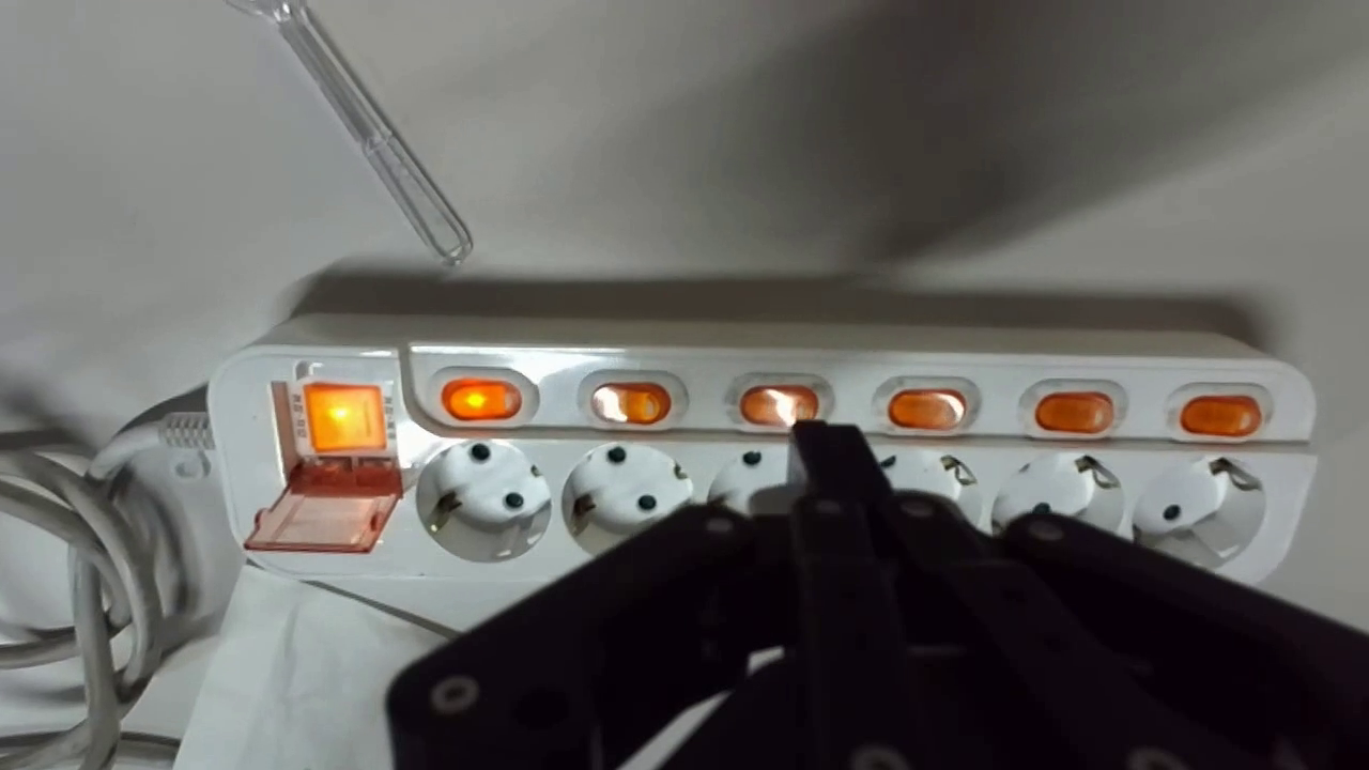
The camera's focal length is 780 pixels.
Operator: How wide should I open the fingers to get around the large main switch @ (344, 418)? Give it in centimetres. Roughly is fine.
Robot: 2 cm
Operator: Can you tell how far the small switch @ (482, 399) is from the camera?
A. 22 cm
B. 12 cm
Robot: A.
